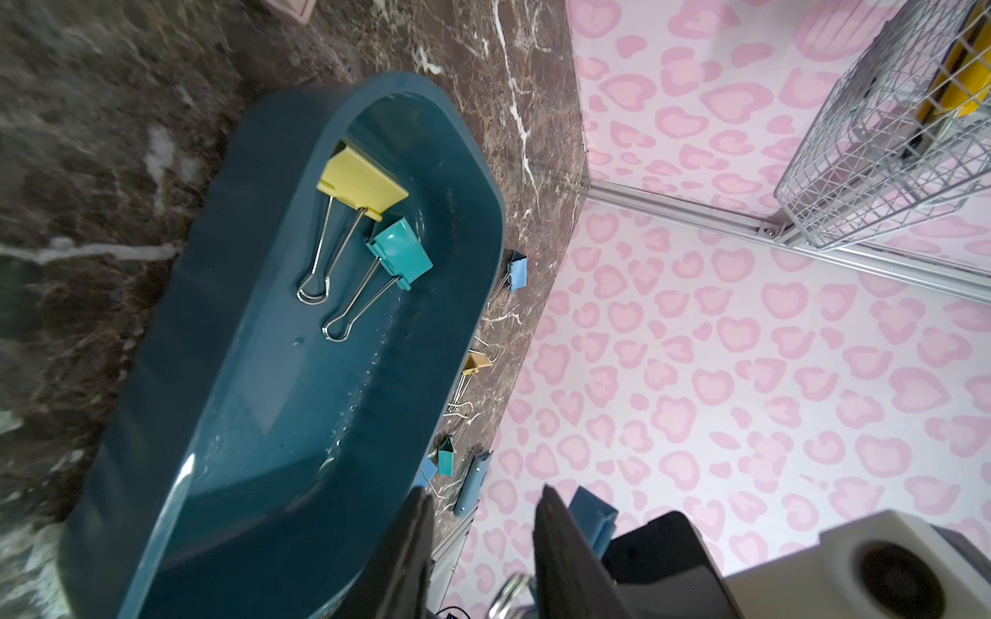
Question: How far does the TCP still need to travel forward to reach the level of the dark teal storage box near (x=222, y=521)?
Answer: 5.8cm.

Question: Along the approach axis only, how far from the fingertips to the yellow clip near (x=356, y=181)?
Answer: 12.2cm.

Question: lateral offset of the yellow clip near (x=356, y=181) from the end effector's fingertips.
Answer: 6.5cm left.

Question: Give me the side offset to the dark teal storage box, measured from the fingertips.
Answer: 14.3cm left.

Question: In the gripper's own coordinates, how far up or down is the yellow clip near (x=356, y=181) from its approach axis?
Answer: 6.2cm up.

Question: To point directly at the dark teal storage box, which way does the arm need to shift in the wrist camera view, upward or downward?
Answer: Down.

